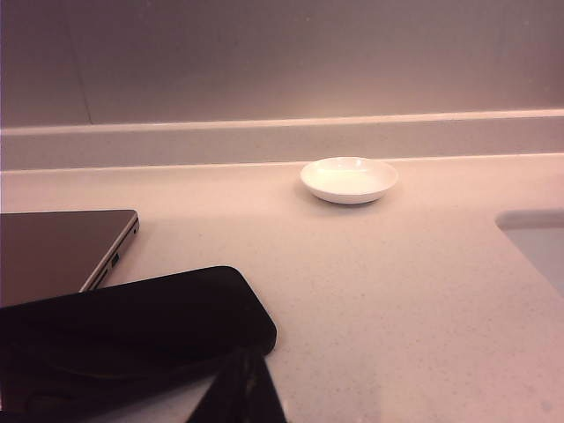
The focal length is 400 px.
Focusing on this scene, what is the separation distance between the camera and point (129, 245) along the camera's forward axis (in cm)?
34.3

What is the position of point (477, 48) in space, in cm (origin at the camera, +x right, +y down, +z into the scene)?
(22.4, -19.1, 47.4)

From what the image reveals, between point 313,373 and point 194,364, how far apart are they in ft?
0.215

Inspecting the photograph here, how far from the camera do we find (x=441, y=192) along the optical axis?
1.403 ft

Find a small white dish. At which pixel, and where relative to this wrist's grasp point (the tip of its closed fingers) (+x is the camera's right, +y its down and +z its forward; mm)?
(350,179), offset (80, -72, 352)

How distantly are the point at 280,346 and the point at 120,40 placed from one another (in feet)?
1.309

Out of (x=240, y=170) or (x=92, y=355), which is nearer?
(x=92, y=355)

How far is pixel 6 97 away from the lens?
19.33 inches

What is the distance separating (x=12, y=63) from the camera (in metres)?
0.471

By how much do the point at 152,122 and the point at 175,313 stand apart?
321 millimetres

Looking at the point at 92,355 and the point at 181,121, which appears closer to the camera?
the point at 92,355

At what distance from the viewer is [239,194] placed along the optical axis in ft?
1.426

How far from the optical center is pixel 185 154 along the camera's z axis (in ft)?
1.682

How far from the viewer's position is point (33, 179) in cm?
48.4

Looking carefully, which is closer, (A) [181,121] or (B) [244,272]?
(B) [244,272]

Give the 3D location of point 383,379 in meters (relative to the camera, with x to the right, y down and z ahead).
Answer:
(0.052, 0.092, 0.218)

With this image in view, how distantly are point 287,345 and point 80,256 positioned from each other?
0.546ft

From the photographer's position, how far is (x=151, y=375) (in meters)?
0.213
